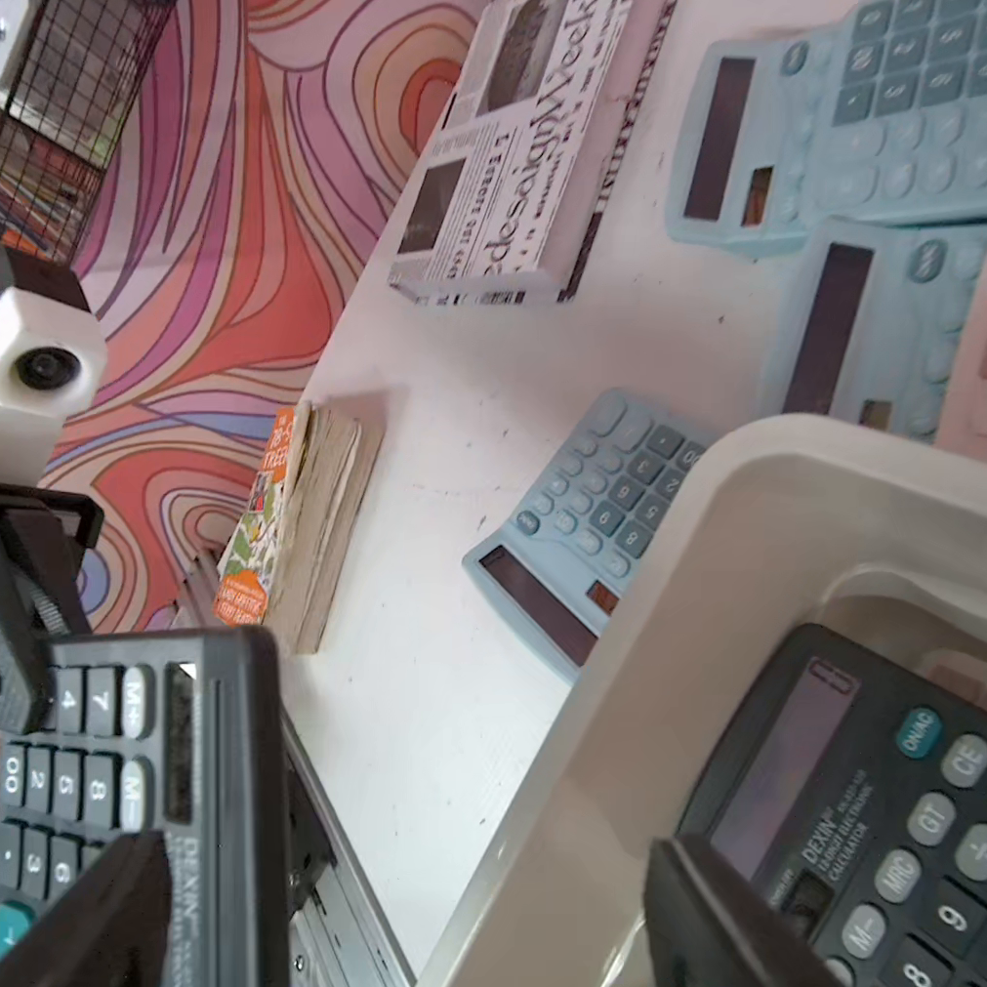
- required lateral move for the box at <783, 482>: right
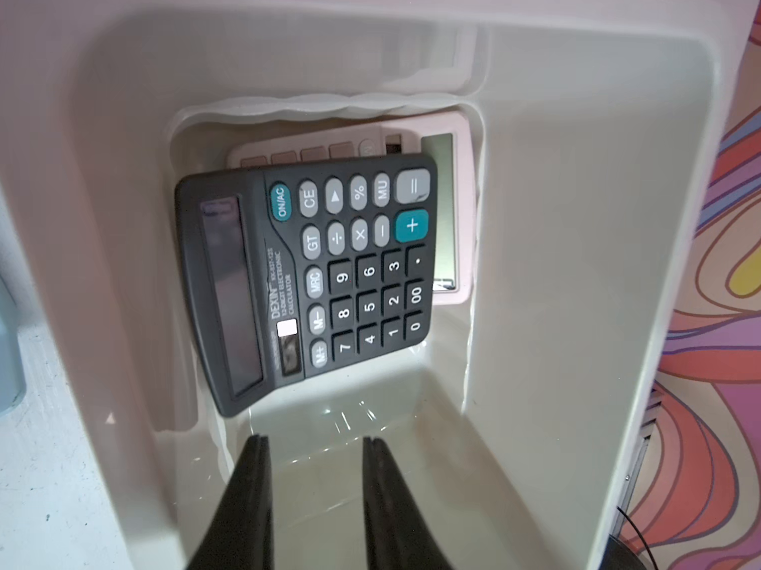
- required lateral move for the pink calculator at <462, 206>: right
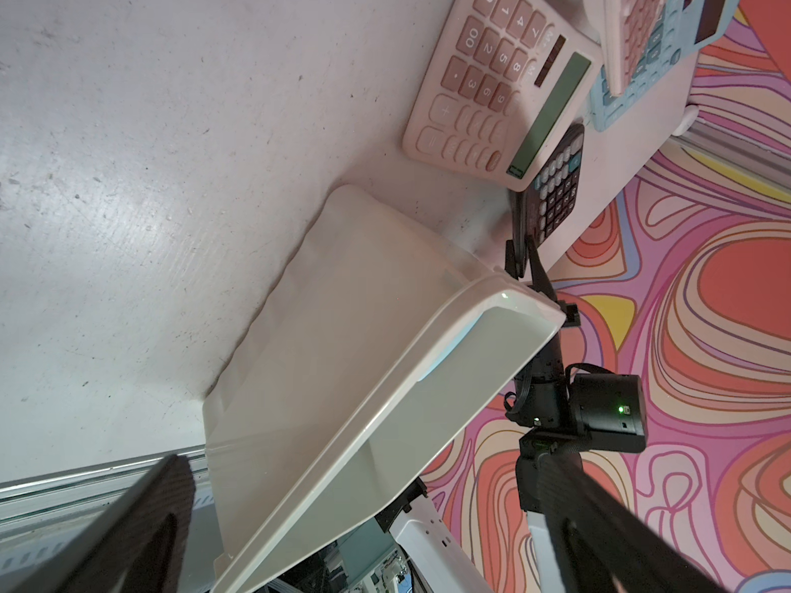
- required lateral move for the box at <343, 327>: left
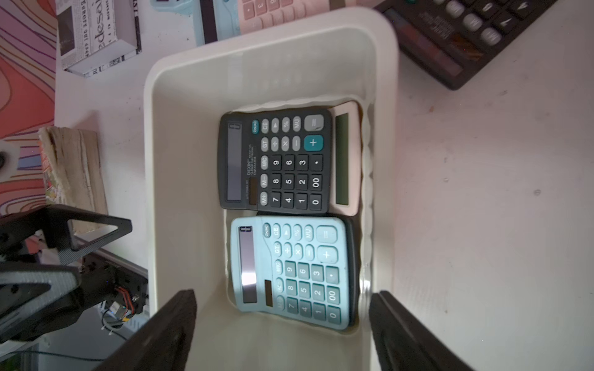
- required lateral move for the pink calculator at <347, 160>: right
